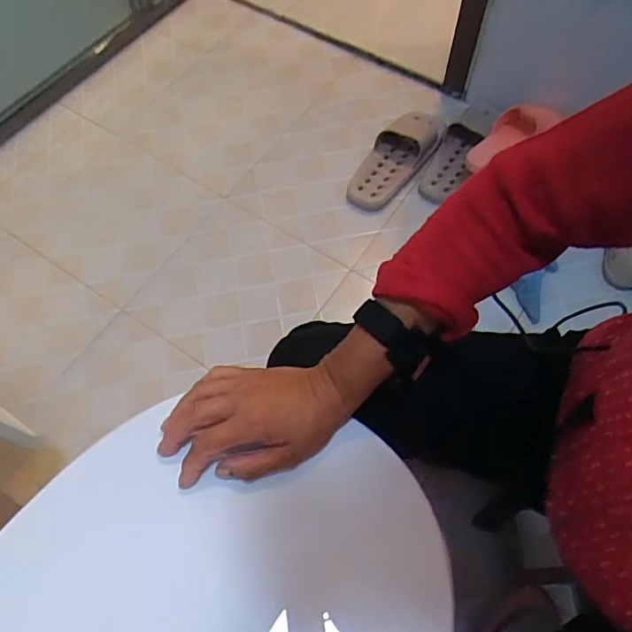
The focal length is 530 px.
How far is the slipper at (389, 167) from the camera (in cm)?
108.7
